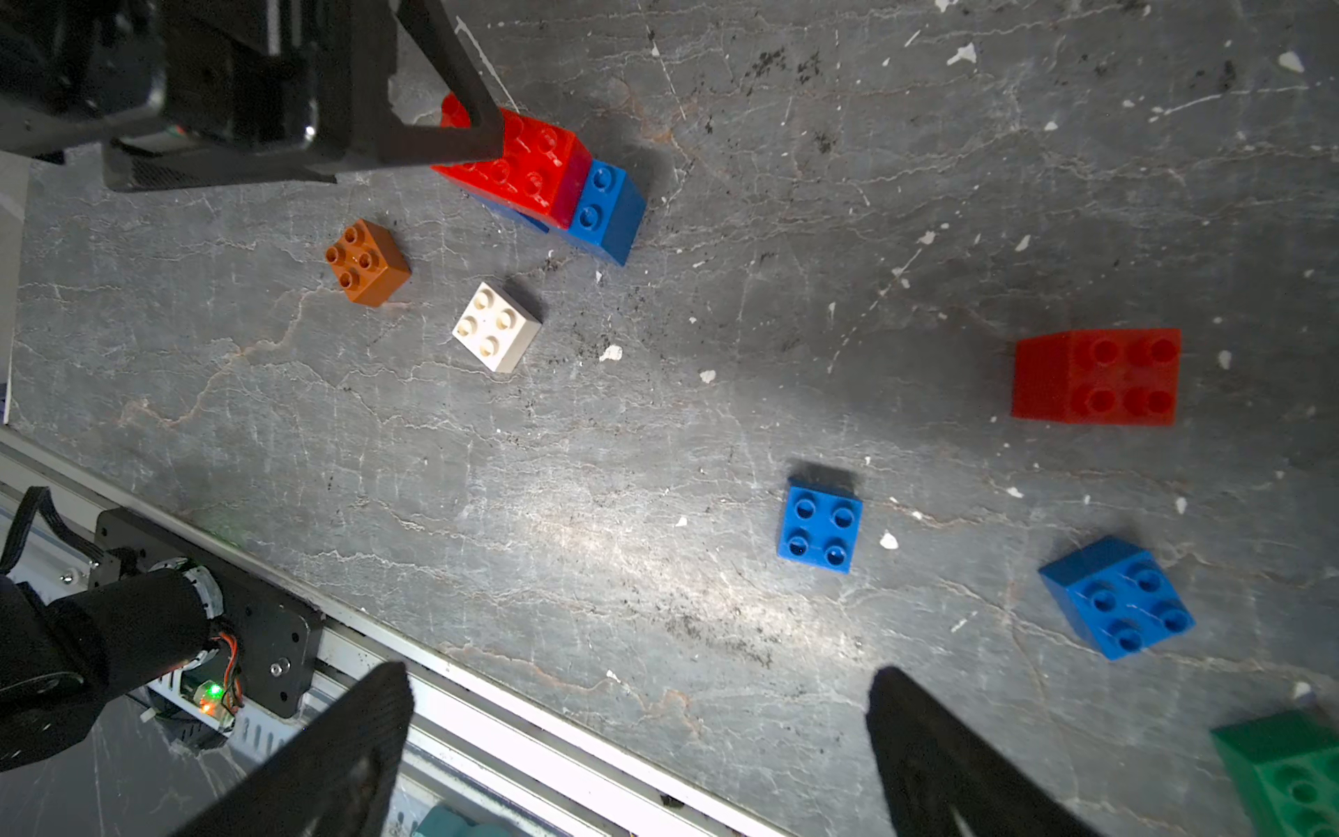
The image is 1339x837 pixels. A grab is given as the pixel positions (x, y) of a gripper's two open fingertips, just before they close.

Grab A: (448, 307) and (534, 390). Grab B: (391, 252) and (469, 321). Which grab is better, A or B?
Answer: A

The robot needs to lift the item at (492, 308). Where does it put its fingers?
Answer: [[468, 296], [538, 363]]

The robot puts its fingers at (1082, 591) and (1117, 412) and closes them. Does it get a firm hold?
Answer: No

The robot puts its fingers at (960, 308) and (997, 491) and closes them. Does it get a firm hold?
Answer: No

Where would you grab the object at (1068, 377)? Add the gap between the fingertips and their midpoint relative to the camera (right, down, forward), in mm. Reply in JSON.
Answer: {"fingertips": [[1061, 472], [1081, 285]], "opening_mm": 71, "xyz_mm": [174, -15, 192]}

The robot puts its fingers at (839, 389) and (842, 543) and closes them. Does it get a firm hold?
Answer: No

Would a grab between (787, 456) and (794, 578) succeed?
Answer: Yes

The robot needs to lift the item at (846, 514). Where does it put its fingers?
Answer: [[759, 506], [876, 534]]

